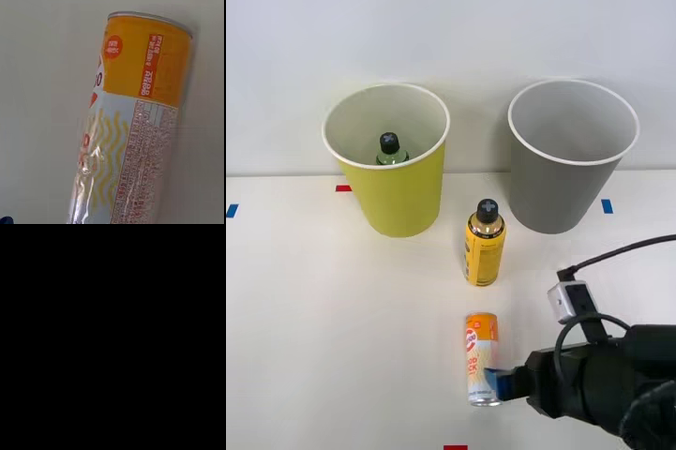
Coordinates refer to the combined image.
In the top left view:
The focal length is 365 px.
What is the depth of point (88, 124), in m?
0.206
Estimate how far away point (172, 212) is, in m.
0.236
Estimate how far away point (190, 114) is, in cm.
23.5
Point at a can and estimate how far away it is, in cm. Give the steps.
Location: (131, 134)
Endpoints: (85, 126), (173, 144)
Span in pixels = √((173 - 85)² + (144 - 126)²) = 90 px
True span ≈ 5.2 cm
Distance = focal length × true span / span in pixels = 365 × 5.2 / 90 = 21.1 cm
